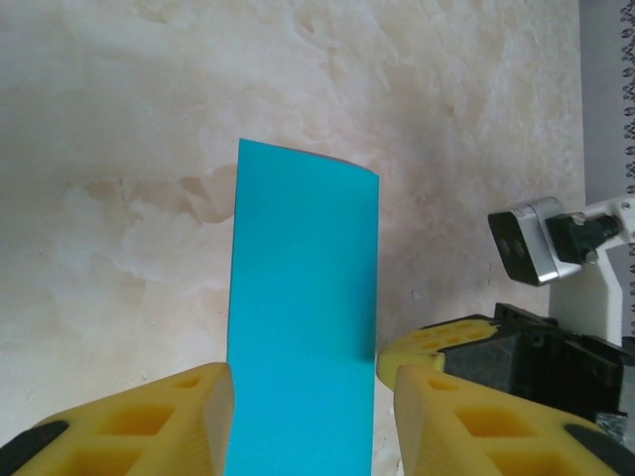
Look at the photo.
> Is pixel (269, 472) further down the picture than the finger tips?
yes
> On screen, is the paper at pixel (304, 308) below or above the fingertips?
above
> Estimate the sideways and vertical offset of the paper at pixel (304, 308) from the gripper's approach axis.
left by 5 mm and down by 51 mm
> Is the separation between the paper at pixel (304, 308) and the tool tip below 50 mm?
no
